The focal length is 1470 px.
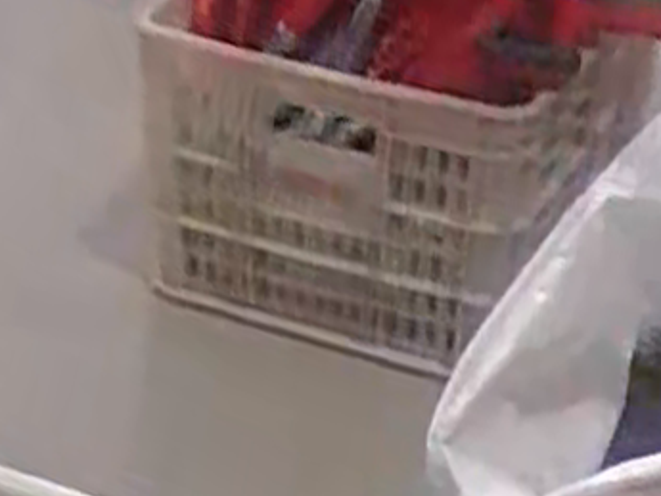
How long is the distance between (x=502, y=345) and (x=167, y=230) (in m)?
0.72

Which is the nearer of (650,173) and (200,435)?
(650,173)

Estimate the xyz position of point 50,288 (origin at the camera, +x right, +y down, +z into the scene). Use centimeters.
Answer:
(-31.6, 4.6, 168.9)

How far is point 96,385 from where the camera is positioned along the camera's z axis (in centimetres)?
168.5

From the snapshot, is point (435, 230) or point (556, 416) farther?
point (435, 230)

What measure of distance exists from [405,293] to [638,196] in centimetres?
46.4

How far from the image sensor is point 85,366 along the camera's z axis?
169.0 cm

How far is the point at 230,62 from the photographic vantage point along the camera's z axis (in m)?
1.37

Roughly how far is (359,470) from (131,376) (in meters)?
0.28

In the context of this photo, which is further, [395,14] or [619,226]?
[395,14]

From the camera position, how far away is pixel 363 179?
141.2 centimetres

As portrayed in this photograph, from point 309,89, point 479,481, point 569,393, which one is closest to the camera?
point 479,481

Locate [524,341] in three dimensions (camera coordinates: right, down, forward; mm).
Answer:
(117, 57, 884)

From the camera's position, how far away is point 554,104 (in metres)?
1.37

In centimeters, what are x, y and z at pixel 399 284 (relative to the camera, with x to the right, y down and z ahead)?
(6.8, 3.6, 144.0)

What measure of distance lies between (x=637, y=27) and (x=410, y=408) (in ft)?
1.47

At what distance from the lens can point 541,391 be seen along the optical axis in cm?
91.3

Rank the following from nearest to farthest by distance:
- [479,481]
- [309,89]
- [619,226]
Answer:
[479,481] < [619,226] < [309,89]

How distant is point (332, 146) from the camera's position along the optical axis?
1390 mm

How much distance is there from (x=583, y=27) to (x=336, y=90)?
0.24 metres

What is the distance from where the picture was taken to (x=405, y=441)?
152.4 centimetres

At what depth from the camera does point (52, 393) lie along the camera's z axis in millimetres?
1728

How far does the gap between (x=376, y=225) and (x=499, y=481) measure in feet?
2.20
